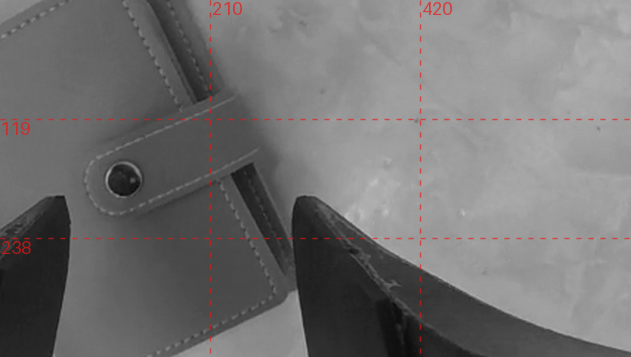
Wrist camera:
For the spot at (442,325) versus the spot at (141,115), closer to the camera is the spot at (442,325).
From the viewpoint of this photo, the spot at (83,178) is 6.7 in away.
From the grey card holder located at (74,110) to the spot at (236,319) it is 2.9 in.
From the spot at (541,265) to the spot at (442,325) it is 5.5 in.
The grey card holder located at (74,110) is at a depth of 6.6 in.
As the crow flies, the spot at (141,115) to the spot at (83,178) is 1.0 in.
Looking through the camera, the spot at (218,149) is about 6.8 in away.
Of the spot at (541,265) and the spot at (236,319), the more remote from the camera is the spot at (541,265).
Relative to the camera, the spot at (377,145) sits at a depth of 7.8 in.
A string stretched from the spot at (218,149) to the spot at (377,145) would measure 2.1 in.
